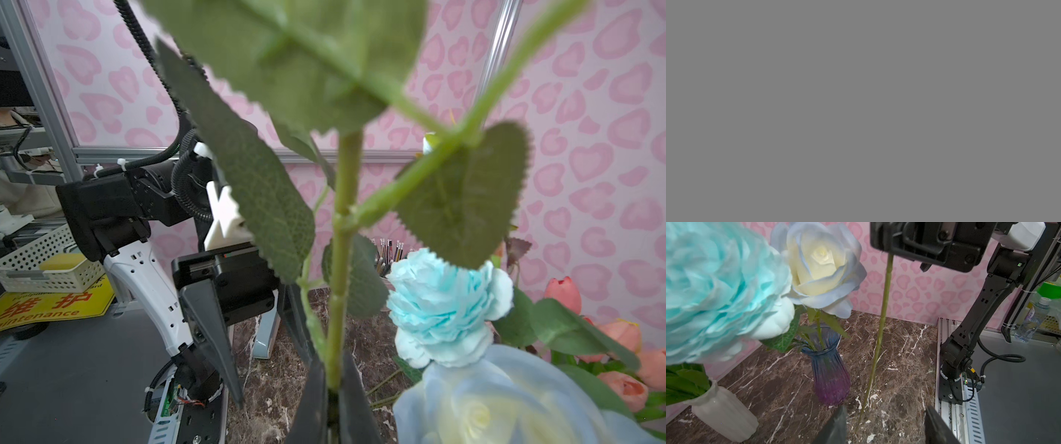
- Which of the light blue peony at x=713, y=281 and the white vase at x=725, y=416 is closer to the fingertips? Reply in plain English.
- Out of the white vase at x=725, y=416 and the light blue peony at x=713, y=281, the TCP is closer to the light blue peony.
